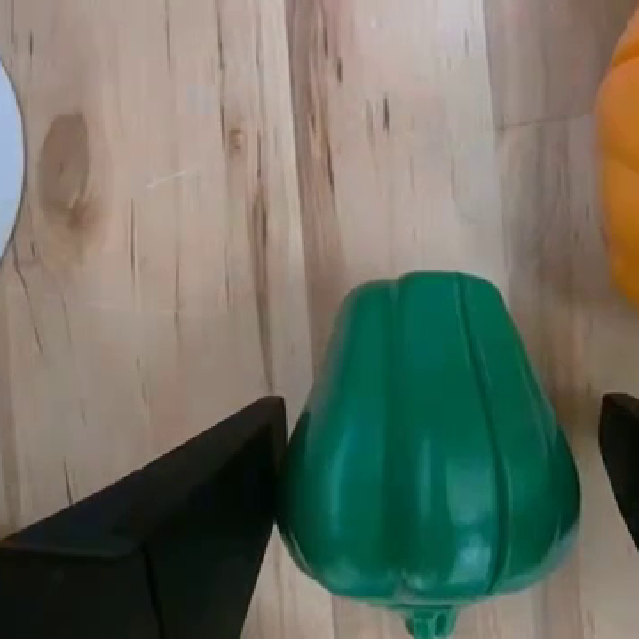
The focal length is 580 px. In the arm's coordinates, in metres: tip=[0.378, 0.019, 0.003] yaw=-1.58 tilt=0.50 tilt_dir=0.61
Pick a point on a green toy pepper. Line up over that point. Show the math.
Green toy pepper: at (430, 504)
Spot straight below the gripper: (452, 418)
Error right in the picture ≈ 0.004 m
Error up in the picture ≈ -0.008 m
Picture right, in the arm's axes = (cos(yaw), sin(yaw)) = (cos(-1.58), sin(-1.58)) = (-0.009, -1.000)
Picture up, in the arm's axes = (-sin(yaw), cos(yaw)) = (1.000, -0.009)
Move = error right × picture right + error up × picture up = 0.004 × (-0.009, -1.000) + (-0.008) × (1.000, -0.009) = (-0.008, -0.004) m
Goal = tip + move = (0.378, 0.019) + (-0.008, -0.004) = (0.370, 0.015) m
Length of the move = √((-0.008)² + (-0.004)²) = 0.009 m
Lined up to begin with (within 0.02 m)? 0.009 < 0.02, so yes
